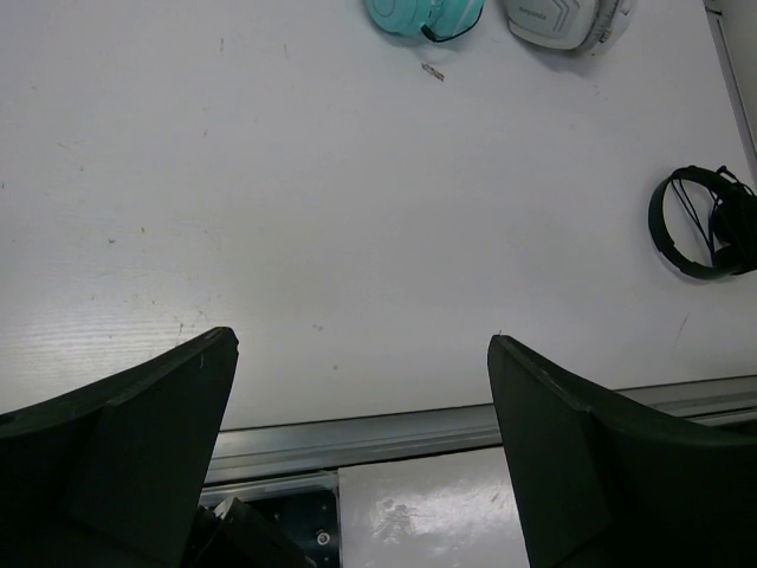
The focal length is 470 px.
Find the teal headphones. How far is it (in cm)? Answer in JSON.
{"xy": [442, 20], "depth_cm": 51.5}
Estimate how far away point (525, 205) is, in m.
0.548
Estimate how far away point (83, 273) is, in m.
0.372
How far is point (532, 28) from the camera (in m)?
0.575
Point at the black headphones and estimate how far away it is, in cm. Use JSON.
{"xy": [735, 201], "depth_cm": 63.8}
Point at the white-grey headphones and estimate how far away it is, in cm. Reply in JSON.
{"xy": [558, 24], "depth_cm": 55.4}
